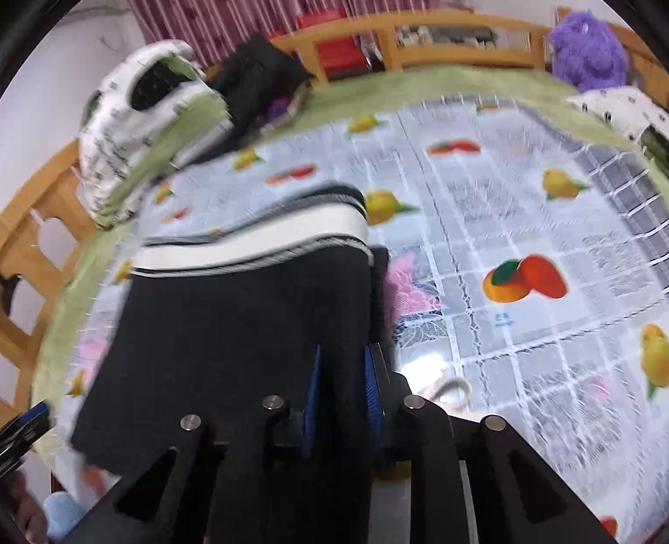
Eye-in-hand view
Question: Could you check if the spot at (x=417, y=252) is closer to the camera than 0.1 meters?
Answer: no

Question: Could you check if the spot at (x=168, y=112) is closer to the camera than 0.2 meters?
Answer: no

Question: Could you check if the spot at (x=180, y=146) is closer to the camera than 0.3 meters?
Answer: no

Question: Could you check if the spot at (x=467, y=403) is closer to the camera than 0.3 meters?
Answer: yes

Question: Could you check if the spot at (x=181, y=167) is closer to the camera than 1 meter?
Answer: yes

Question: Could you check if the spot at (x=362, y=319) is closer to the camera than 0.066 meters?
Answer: no

